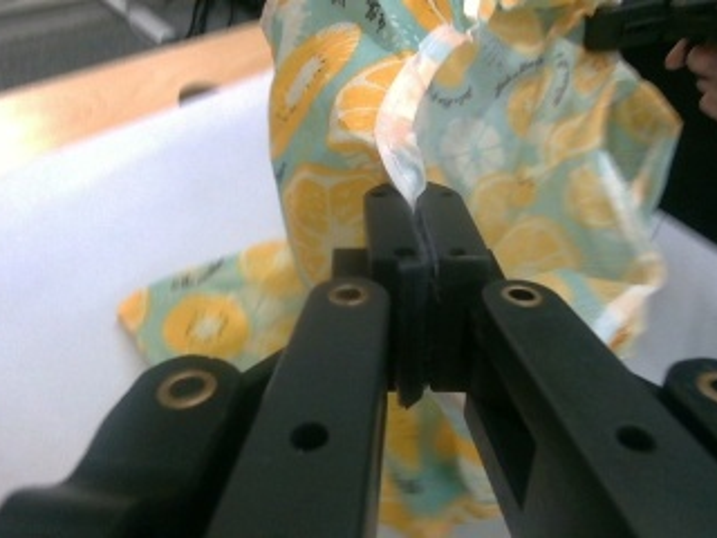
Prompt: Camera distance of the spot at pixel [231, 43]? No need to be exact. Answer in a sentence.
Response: The spot at pixel [231, 43] appears at a camera distance of 21 inches.

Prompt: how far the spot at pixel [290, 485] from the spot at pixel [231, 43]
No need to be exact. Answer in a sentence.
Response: The straight-line distance between the spot at pixel [290, 485] and the spot at pixel [231, 43] is 22 inches.

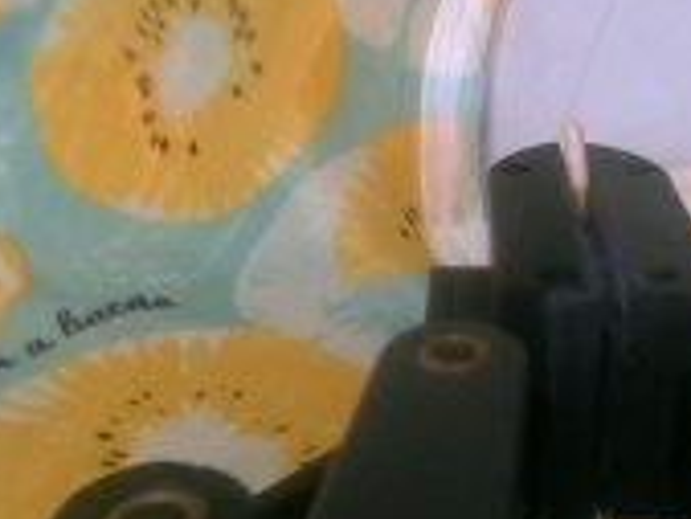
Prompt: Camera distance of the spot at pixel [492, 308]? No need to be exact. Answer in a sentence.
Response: The spot at pixel [492, 308] appears at a camera distance of 4 inches.

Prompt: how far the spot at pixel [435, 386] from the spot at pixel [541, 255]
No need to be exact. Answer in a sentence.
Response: The straight-line distance between the spot at pixel [435, 386] and the spot at pixel [541, 255] is 1 inch.

